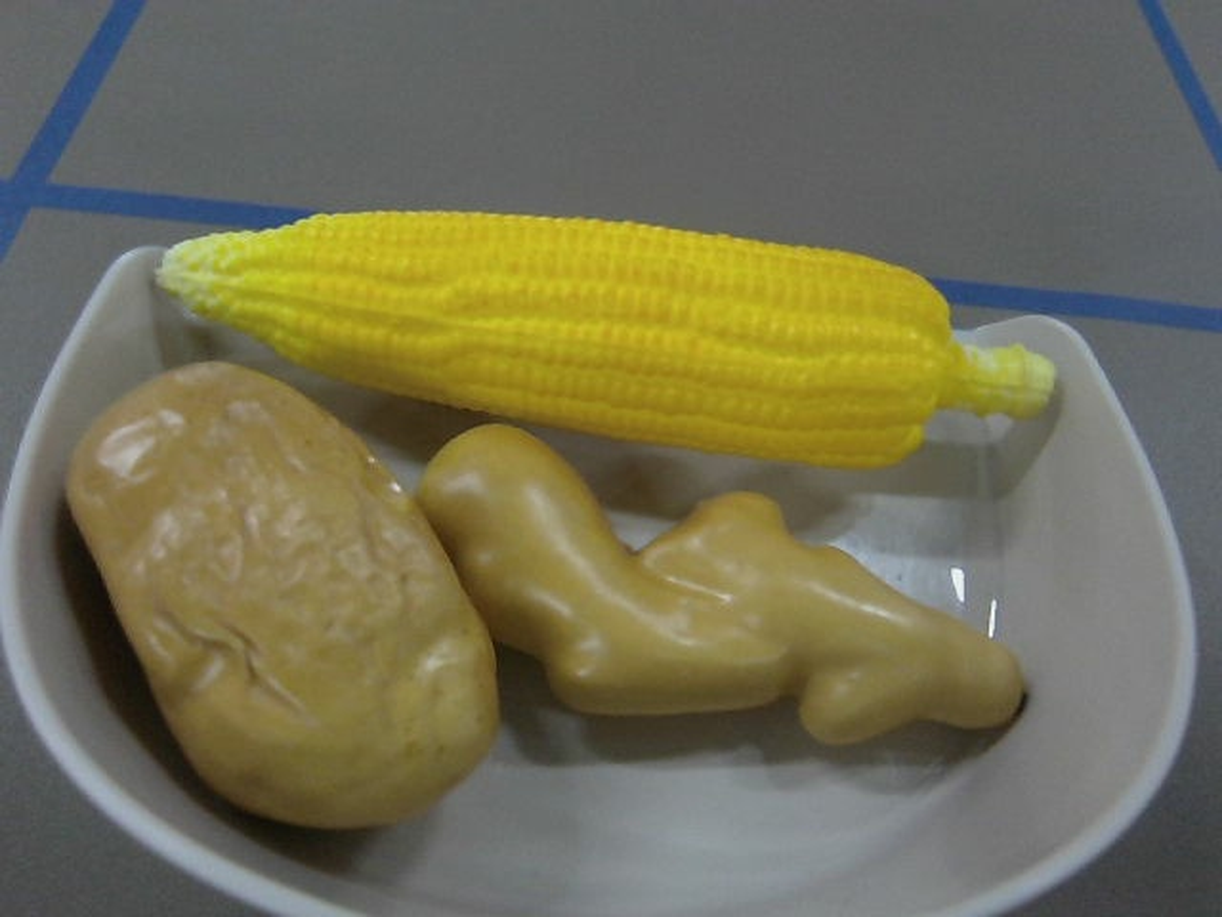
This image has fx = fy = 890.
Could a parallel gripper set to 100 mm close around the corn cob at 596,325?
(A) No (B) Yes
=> (B) Yes
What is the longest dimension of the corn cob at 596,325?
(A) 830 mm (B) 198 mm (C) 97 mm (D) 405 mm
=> (B) 198 mm
